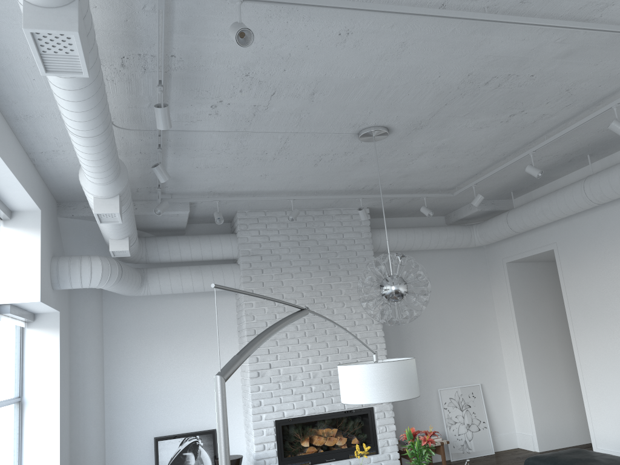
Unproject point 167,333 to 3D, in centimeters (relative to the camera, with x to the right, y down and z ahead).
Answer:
(-168, 119, 632)

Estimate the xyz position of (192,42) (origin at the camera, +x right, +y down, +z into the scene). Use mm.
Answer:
(-625, -1016, 2866)

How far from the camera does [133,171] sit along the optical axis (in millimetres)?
4674

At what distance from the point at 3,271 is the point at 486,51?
399 cm

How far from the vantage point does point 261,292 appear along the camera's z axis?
6132 mm

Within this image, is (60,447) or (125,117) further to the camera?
(60,447)

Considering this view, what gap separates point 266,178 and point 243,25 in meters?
2.92

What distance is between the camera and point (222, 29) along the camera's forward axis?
278cm

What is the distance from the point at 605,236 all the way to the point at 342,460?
3.73 metres

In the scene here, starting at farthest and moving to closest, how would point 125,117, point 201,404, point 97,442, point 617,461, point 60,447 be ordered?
point 201,404
point 97,442
point 60,447
point 617,461
point 125,117

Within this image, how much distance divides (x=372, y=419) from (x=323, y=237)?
219 centimetres

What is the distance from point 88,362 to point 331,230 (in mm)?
3104

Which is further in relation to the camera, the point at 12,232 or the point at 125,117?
the point at 12,232

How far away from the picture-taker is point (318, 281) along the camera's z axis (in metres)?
6.36

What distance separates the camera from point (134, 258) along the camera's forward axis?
593 centimetres

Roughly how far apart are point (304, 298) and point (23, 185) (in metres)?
3.29

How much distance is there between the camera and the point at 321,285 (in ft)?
20.8

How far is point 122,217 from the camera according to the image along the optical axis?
3.89 meters

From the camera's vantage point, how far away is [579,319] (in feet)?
19.9

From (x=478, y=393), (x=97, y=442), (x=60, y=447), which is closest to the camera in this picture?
(x=60, y=447)

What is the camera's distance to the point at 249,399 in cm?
590

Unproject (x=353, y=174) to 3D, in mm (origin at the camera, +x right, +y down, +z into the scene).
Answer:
(441, -580, 5389)

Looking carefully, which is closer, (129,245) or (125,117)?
(125,117)
